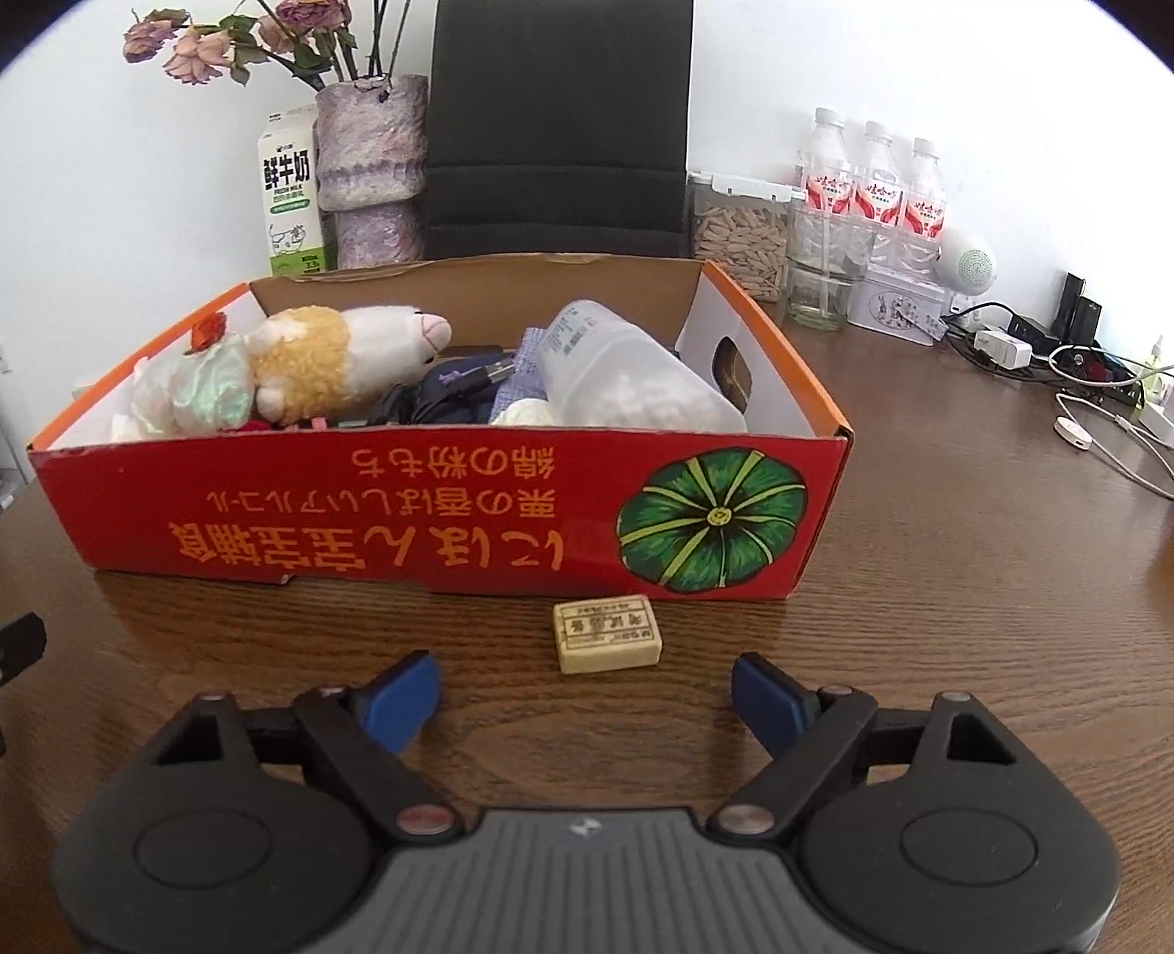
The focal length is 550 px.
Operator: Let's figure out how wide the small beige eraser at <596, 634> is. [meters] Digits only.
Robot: 0.031
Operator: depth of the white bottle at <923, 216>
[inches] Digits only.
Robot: 17.5
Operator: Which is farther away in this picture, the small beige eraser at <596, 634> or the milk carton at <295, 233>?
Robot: milk carton
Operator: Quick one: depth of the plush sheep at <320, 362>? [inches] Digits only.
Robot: 8.9
